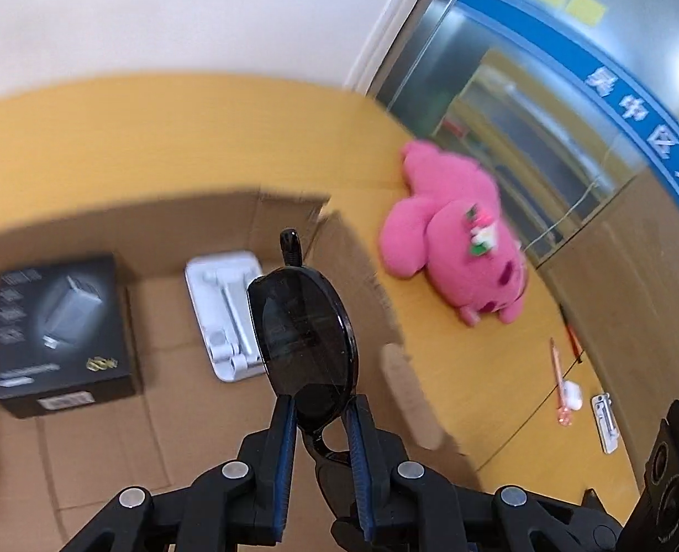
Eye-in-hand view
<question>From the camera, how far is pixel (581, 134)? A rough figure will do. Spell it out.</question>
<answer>forty-nine centimetres</answer>
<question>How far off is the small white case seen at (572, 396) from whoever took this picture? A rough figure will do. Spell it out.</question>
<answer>thirty-nine centimetres</answer>
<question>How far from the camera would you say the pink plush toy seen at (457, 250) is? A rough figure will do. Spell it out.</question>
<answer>thirty-six centimetres</answer>
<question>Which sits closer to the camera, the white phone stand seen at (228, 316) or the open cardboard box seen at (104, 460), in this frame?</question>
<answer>the open cardboard box</answer>
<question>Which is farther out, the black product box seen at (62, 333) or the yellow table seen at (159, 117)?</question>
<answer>the yellow table</answer>
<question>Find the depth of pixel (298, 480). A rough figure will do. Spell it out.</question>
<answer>twenty-one centimetres</answer>
